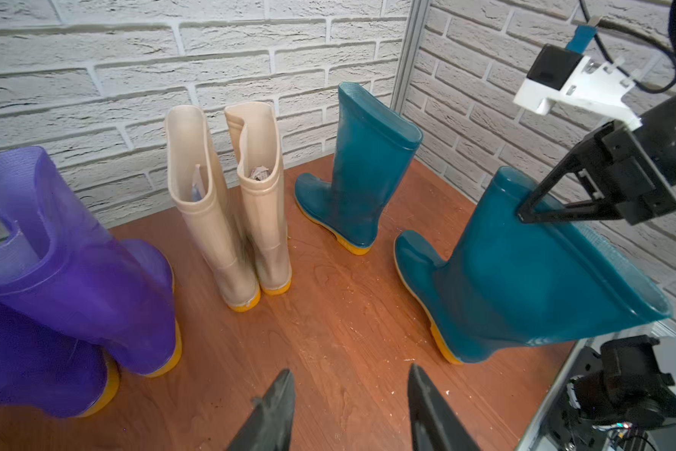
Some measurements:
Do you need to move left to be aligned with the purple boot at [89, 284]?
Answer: yes
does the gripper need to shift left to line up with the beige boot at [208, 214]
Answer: yes
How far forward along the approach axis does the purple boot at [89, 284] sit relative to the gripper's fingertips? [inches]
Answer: 4.2 inches
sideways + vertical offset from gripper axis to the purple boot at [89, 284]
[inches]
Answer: left 8.5 inches and down 1.7 inches
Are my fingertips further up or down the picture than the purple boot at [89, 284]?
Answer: down
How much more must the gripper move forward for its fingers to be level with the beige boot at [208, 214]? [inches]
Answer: 6.6 inches
